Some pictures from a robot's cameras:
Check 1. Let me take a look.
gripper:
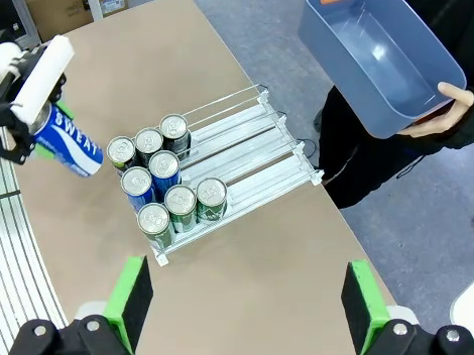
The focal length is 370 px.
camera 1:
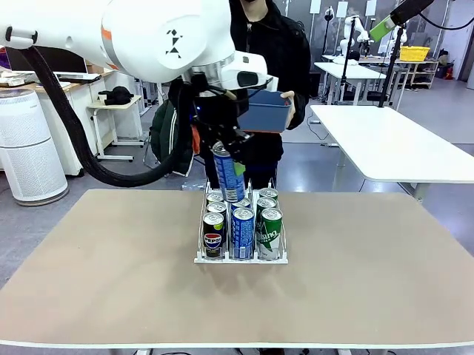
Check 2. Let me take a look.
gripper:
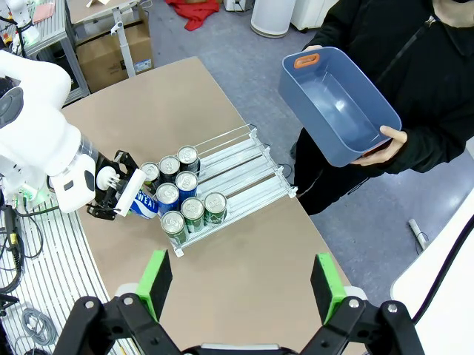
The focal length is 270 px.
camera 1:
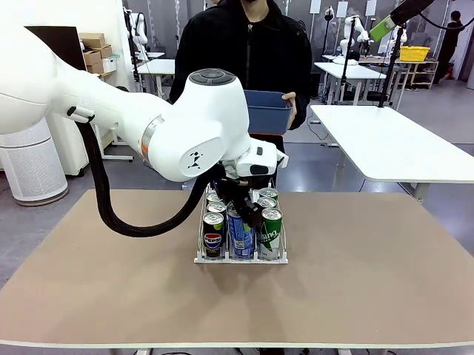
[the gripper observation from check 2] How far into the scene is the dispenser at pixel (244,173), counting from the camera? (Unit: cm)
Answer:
Estimated at 78.0 cm.
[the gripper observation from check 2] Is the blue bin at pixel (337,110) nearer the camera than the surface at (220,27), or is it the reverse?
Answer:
The blue bin at pixel (337,110), it seems.
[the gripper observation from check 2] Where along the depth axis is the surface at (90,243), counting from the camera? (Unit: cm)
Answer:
It's roughly 65.6 cm from the lens.
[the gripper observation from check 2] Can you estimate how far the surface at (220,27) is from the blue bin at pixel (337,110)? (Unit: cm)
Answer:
It's about 227.9 cm.
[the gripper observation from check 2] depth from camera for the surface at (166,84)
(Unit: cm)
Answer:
90.2 cm from the camera.
